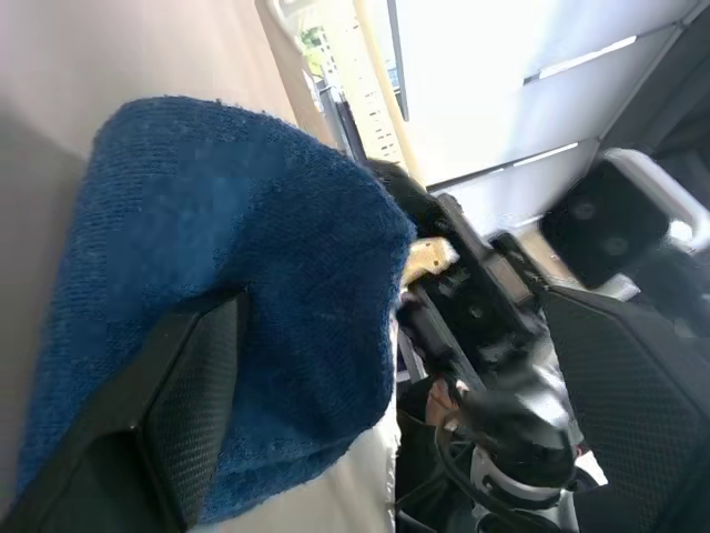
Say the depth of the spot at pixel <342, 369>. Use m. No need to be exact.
0.11 m
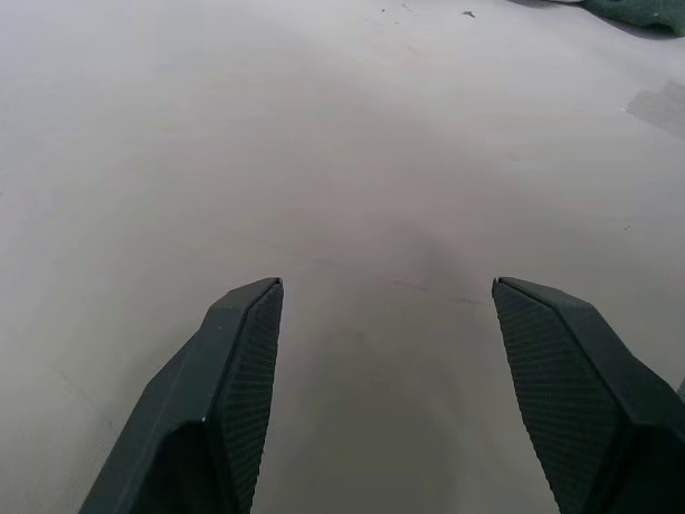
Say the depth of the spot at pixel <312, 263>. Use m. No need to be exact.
0.12 m
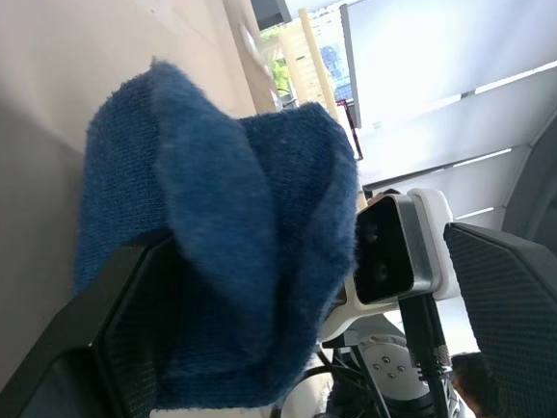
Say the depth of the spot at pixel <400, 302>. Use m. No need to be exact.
0.16 m
